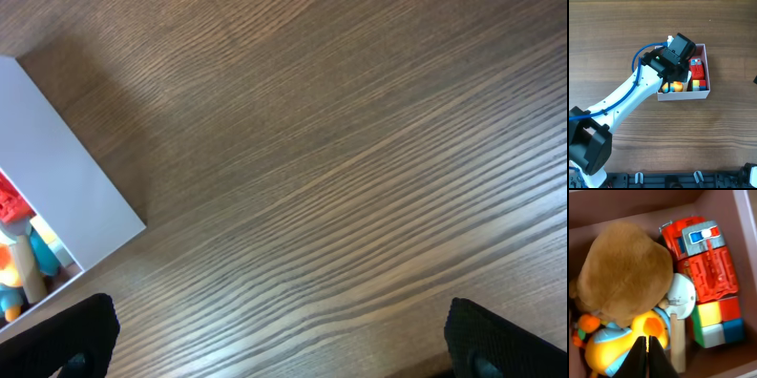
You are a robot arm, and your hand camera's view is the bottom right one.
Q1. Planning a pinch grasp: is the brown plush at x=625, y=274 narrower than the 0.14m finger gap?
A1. yes

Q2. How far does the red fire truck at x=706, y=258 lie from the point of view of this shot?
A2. approximately 0.165m

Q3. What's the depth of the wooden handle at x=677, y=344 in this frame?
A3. approximately 0.176m

